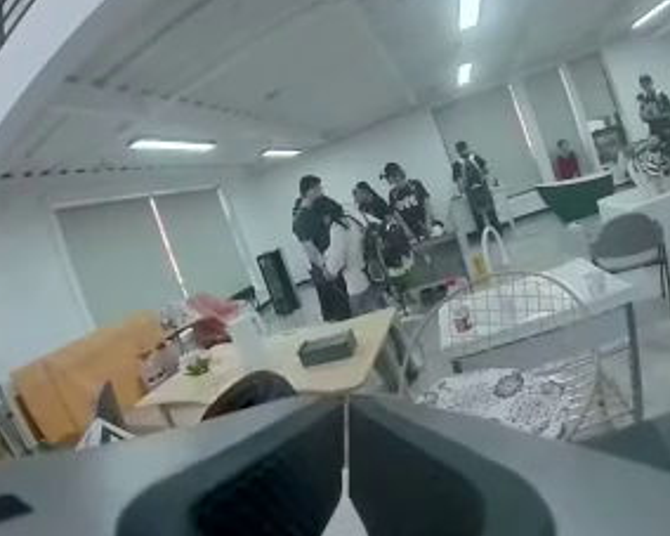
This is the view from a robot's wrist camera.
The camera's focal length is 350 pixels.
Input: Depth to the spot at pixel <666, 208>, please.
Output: 2.24 meters
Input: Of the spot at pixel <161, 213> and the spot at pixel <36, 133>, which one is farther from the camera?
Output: The spot at pixel <161, 213>
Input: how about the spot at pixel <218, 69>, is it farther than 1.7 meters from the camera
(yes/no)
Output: Yes
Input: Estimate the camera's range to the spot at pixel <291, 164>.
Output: 5.31 meters
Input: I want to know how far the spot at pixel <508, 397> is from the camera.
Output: 0.83 meters
